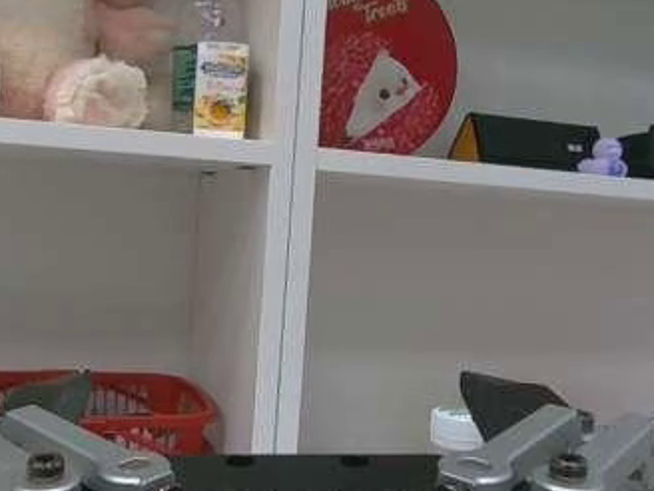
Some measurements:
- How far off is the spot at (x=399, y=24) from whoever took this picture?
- Roughly 78.0 centimeters.
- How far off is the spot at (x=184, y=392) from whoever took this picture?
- Roughly 74.4 centimeters.
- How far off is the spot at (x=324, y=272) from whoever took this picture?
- Roughly 84.1 centimeters.
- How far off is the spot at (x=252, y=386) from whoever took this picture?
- Roughly 59.0 centimeters.
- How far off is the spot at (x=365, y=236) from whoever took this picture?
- Roughly 85.7 centimeters.
